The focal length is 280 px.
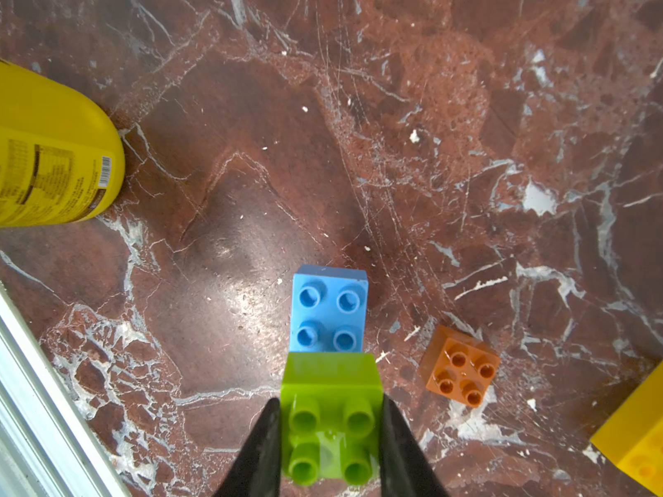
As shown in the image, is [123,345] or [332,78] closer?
[332,78]

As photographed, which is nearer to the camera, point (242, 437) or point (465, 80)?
point (465, 80)

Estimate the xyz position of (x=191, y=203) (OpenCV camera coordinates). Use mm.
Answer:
(-88, -26, 175)

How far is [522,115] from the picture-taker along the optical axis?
0.155 m

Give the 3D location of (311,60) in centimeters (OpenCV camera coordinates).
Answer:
(-1.2, -9.9, 15.9)

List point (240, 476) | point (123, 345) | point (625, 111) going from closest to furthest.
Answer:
point (240, 476) < point (625, 111) < point (123, 345)

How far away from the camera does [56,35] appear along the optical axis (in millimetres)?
167

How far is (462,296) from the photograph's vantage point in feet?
0.561

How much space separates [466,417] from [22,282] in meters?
0.312

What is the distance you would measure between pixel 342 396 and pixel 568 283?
0.159 metres

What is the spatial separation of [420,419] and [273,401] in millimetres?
136

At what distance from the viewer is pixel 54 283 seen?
0.189m

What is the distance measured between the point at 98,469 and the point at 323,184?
26.0cm

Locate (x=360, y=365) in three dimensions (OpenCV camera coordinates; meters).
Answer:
(0.010, 0.038, 0.096)

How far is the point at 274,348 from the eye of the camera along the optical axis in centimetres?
18.4

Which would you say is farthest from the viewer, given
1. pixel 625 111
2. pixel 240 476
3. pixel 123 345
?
pixel 123 345

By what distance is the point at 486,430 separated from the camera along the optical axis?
7.16 inches

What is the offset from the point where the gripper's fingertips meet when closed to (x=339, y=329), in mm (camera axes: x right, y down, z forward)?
(3, -20, 21)

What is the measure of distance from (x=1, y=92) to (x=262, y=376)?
0.593 feet

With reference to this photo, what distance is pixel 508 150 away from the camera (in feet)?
0.518

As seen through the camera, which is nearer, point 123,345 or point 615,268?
point 615,268

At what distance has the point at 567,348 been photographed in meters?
0.171

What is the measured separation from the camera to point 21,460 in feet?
0.682

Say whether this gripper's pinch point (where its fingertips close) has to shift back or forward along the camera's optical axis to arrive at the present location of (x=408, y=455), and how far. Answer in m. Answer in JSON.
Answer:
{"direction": "back", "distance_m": 0.026}

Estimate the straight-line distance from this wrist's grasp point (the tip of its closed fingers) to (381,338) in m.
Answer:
0.090

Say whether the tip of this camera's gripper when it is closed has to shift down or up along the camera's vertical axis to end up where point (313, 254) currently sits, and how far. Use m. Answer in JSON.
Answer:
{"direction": "up", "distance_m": 0.047}

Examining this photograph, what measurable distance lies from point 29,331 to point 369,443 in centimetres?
25.3
